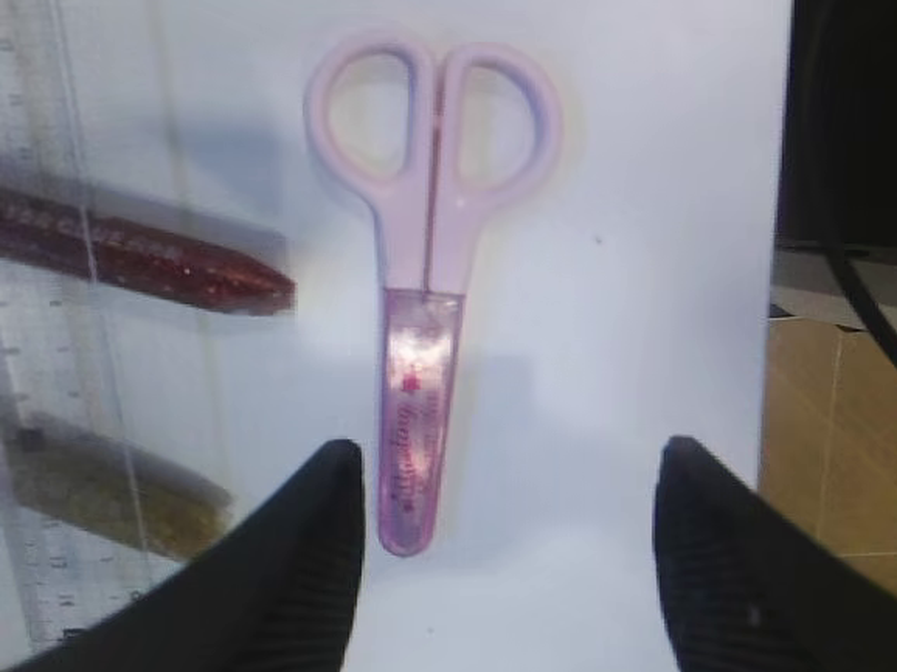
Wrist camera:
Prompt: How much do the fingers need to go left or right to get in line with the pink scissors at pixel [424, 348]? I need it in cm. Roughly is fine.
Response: Left 2 cm.

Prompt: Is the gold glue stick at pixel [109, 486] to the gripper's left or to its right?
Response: Left.

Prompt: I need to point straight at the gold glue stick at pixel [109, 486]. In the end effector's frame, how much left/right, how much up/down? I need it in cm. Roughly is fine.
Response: Left 9 cm / down 3 cm.

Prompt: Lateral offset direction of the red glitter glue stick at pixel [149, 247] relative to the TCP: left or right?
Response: Left.

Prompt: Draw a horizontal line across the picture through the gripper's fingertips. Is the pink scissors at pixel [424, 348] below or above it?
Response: Above.

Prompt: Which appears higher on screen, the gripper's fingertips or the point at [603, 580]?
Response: The gripper's fingertips.

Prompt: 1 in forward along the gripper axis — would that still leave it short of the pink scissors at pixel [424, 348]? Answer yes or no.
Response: Yes.

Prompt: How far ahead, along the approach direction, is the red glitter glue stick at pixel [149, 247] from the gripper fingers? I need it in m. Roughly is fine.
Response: Approximately 0.05 m.

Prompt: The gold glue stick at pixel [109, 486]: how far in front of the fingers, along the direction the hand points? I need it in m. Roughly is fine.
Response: Approximately 0.05 m.

